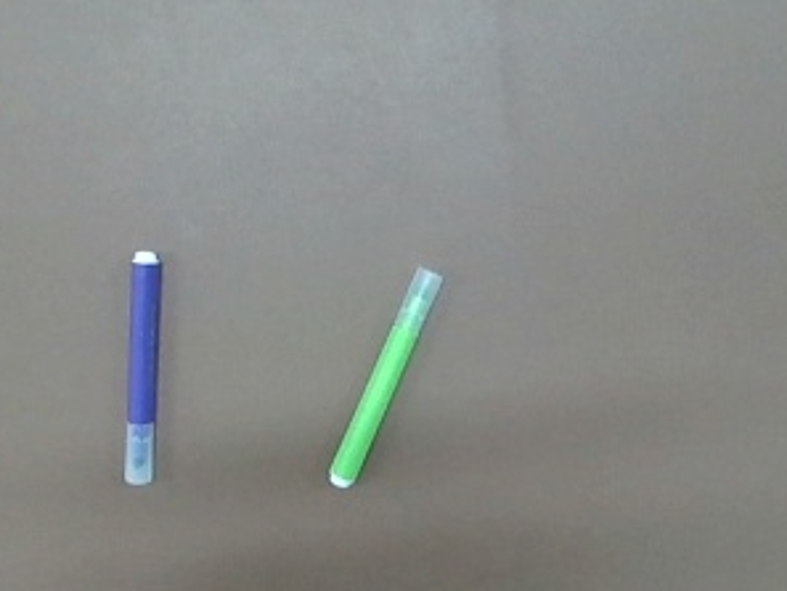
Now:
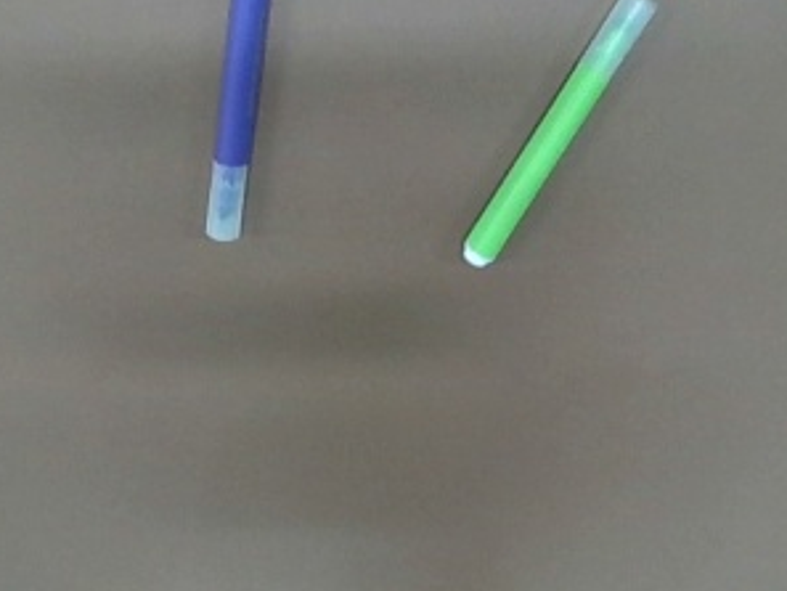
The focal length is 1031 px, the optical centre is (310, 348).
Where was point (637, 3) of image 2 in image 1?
[428, 276]
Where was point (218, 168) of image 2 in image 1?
[130, 427]
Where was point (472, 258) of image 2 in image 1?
[337, 481]
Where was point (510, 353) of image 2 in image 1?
[381, 560]
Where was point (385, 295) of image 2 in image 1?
[272, 519]
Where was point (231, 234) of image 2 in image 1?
[145, 479]
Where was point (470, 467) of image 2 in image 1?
out of view
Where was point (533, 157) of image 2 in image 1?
[370, 397]
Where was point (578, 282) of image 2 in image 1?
[426, 494]
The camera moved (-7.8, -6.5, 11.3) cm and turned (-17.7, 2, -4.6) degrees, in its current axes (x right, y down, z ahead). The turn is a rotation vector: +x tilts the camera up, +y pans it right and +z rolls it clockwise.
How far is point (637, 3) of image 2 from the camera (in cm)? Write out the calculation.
Same point in image 1: (428, 276)
Lens distortion: small
With the camera's turn undone = (428, 276) rotated by (17.7, -2, 4.6) degrees = (418, -52)
Disparity in x = 418 - 637 = -219 px
Pixels from centre = 418 - 310 = 108 px
Depth = (focal length × move right - pixels from centre × move ahead) / disparity = (1031 × (-7.8) - 108 × 11.3) / (-219) = (-8041.8 - 1220.4) / (-219) = -9262.2 / (-219) = 42.3 cm
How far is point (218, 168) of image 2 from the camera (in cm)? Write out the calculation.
Same point in image 1: (130, 427)
Lens distortion: small
With the camera's turn undone = (130, 427) rotated by (17.7, -2, 4.6) degrees = (94, 87)
Disparity in x = 94 - 218 = -124 px
Pixels from centre = 94 - 310 = -216 px
Depth = (focal length × move right - pixels from centre × move ahead) / disparity = (1031 × (-7.8) - (-216) × 11.3) / (-124) = (-8041.8 - (-2440.8)) / (-124) = -5601 / (-124) = 45.2 cm
